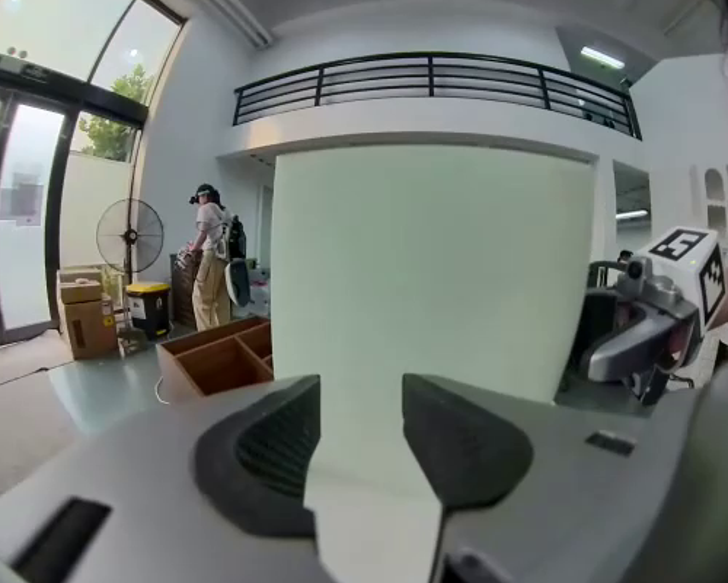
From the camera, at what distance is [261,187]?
373.4 cm

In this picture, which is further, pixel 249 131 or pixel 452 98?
pixel 249 131

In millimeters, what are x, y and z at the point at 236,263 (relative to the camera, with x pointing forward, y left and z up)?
(1761, 1129, 235)

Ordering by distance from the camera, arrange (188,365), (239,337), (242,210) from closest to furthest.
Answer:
(188,365)
(239,337)
(242,210)

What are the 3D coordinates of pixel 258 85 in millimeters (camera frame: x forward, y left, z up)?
(2374, 1690, 3230)

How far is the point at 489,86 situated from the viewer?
1.784 metres

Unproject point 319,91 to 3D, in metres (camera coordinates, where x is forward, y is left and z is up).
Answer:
(2.225, 0.604, 2.697)

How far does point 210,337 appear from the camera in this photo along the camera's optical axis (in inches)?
11.39

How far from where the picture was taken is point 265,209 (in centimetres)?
402.3

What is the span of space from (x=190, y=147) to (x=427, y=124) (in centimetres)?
311.2

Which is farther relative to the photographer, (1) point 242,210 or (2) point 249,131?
(1) point 242,210

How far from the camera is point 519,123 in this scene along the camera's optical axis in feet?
5.545

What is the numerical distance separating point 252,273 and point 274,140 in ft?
7.313

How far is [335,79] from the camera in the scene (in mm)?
2162

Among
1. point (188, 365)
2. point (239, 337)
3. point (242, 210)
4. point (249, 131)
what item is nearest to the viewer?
point (188, 365)

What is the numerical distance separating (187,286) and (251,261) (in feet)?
5.847

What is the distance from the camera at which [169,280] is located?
2201 millimetres

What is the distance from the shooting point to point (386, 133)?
6.866ft

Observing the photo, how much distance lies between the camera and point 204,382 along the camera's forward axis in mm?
241

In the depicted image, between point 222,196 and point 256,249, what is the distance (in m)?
1.292

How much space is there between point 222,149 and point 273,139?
983mm

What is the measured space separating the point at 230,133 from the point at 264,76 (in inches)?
48.62
